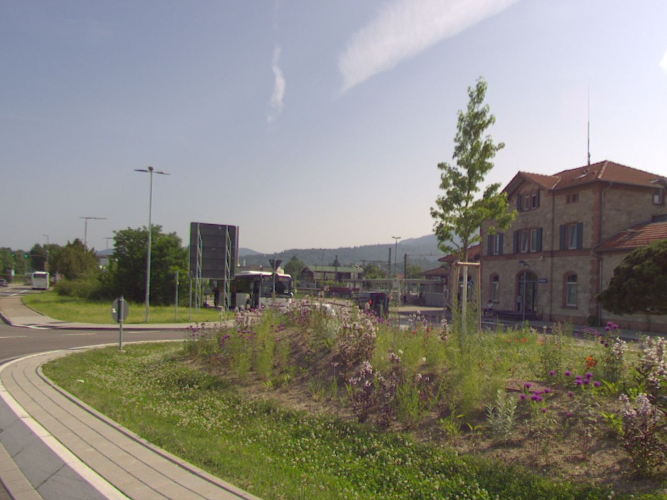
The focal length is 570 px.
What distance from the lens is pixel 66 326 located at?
33.3m

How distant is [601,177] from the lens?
33648 millimetres

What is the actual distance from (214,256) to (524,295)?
21.9 meters

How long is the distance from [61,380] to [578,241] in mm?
32181

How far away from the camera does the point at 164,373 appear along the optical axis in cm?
1070

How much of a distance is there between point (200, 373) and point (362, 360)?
3468 mm

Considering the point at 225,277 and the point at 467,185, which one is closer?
the point at 467,185

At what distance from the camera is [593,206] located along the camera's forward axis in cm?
3380

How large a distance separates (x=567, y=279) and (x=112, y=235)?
38141 millimetres

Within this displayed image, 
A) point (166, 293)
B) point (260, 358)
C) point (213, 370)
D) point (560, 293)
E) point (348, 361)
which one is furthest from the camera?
point (166, 293)

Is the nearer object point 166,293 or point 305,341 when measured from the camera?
point 305,341

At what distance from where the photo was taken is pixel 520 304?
40240 mm

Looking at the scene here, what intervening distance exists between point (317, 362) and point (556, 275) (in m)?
31.8

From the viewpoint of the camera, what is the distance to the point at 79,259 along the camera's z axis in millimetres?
75940

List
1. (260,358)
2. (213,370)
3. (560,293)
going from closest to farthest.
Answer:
1. (260,358)
2. (213,370)
3. (560,293)

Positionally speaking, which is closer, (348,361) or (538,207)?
(348,361)

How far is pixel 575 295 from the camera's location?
34.8 metres

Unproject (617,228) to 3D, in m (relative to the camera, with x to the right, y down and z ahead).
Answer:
(17.40, -1.30, 33.73)

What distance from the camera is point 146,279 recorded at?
49201 mm

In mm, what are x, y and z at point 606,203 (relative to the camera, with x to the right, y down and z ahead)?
(16561, -2742, 33599)

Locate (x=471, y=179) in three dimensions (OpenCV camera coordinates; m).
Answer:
(3.50, -1.74, 14.38)

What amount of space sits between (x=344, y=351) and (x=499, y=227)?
23.2 feet

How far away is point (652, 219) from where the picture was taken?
114ft
